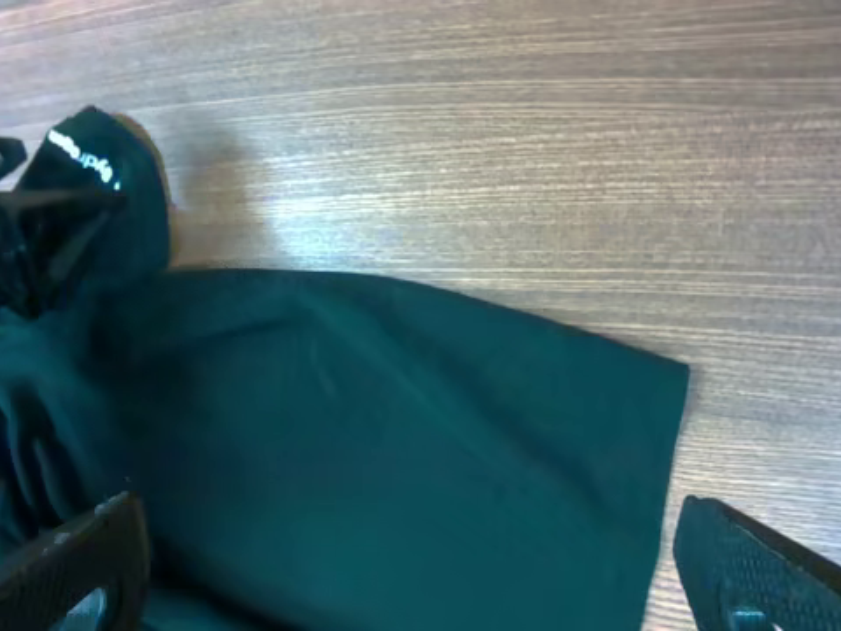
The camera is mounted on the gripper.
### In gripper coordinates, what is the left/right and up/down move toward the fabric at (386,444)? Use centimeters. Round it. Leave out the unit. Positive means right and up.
-2, -12

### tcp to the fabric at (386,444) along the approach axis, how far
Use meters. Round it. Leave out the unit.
0.17

